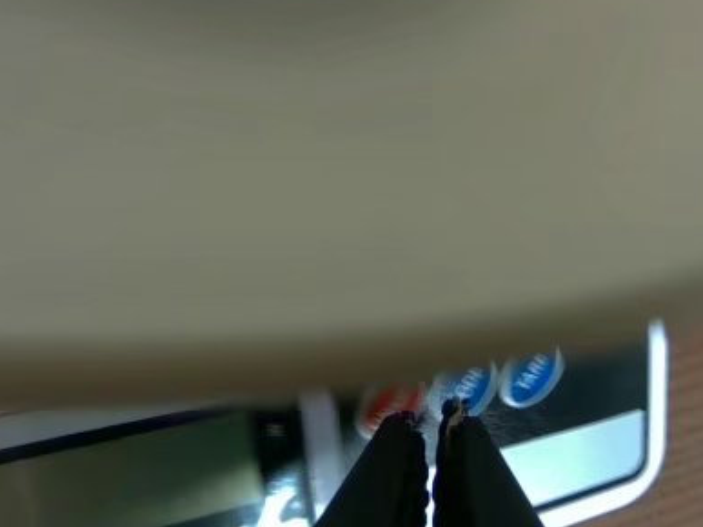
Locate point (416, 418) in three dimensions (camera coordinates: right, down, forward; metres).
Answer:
(0.012, 0.028, 0.107)

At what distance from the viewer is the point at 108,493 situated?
0.10m

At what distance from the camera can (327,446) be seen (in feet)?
0.34

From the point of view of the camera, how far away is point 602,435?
0.385 ft

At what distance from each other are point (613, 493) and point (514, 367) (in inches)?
1.55

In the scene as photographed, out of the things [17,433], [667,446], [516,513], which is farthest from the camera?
[667,446]

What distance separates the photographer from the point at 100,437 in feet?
0.32

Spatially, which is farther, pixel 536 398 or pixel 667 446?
pixel 667 446

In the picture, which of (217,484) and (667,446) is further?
(667,446)

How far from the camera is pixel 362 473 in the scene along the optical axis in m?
0.07

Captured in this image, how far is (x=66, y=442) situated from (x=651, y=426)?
110 mm

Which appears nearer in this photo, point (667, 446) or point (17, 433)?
point (17, 433)

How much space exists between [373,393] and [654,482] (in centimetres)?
8.8

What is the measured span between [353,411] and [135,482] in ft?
0.12

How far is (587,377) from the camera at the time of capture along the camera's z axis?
0.12 m

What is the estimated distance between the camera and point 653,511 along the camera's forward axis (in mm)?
142

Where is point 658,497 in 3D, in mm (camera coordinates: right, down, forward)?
(78, 60, 143)

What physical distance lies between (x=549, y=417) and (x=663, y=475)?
55mm

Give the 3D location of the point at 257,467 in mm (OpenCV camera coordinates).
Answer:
(-15, 34, 102)

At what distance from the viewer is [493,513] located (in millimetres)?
62

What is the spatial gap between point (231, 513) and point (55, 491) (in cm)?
2.6

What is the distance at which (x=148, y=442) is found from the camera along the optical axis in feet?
0.32

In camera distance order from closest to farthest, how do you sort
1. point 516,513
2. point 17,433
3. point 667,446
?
point 516,513, point 17,433, point 667,446
